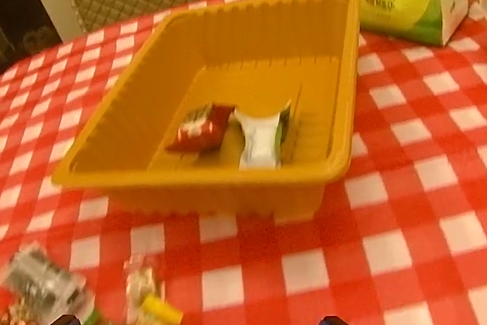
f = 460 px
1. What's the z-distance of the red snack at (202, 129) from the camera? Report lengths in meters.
Estimated at 0.375 meters.
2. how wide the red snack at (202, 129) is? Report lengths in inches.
Maybe 1.5 inches.
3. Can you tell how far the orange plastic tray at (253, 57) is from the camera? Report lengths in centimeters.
48.1 centimeters from the camera.
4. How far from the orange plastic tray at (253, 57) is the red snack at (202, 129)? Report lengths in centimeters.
That's roughly 15.7 centimeters.
